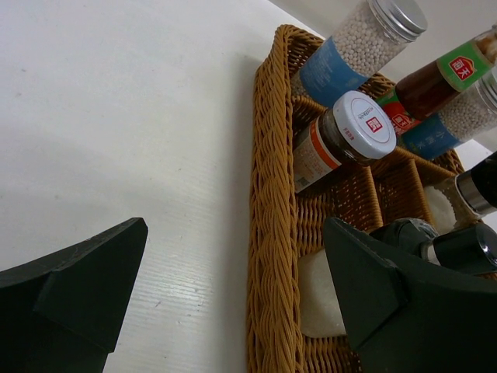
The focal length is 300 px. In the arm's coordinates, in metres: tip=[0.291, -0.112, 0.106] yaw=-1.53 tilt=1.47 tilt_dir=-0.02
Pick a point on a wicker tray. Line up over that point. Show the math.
Wicker tray: at (273, 231)
Spot straight below the gripper: (171, 274)
Error right in the image ≈ 0.057 m
Error up in the image ≈ 0.028 m
Image right, in the arm's axes = (cos(yaw), sin(yaw)) = (cos(-1.53), sin(-1.53)) = (0.041, -0.999)
Image up, in the arm's axes = (-sin(yaw), cos(yaw)) = (0.999, 0.041)
Move = error right × image right + error up × image up = 0.057 × (0.041, -0.999) + 0.028 × (0.999, 0.041) = (0.030, -0.056) m
Goal = tip + move = (0.291, -0.112) + (0.030, -0.056) = (0.321, -0.168) m
Length of the move = √(0.030² + (-0.056)²) = 0.064 m
Lined up to begin with (within 0.02 m)? 0.064 ≥ 0.02, so no
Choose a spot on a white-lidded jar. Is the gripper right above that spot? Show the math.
White-lidded jar: at (380, 27)
Spot straight below the gripper: (171, 274)
Error right in the image ≈ 0.109 m
Error up in the image ≈ 0.185 m
Image right, in the arm's axes = (cos(yaw), sin(yaw)) = (cos(-1.53), sin(-1.53)) = (0.041, -0.999)
Image up, in the arm's axes = (-sin(yaw), cos(yaw)) = (0.999, 0.041)
Move = error right × image right + error up × image up = 0.109 × (0.041, -0.999) + 0.185 × (0.999, 0.041) = (0.189, -0.101) m
Goal = tip + move = (0.291, -0.112) + (0.189, -0.101) = (0.480, -0.213) m
Length of the move = √(0.189² + (-0.101)²) = 0.214 m
Lined up (within 0.02 m)? 0.214 ≥ 0.02, so no
